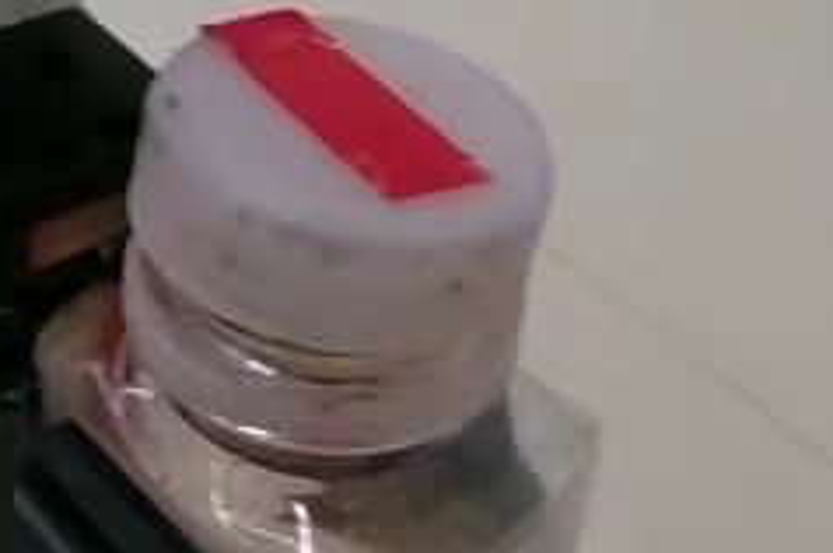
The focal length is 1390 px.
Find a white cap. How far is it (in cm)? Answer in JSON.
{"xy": [334, 183], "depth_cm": 11.4}
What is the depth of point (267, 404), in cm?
12.2
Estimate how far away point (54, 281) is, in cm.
16.3
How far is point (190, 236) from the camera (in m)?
0.12
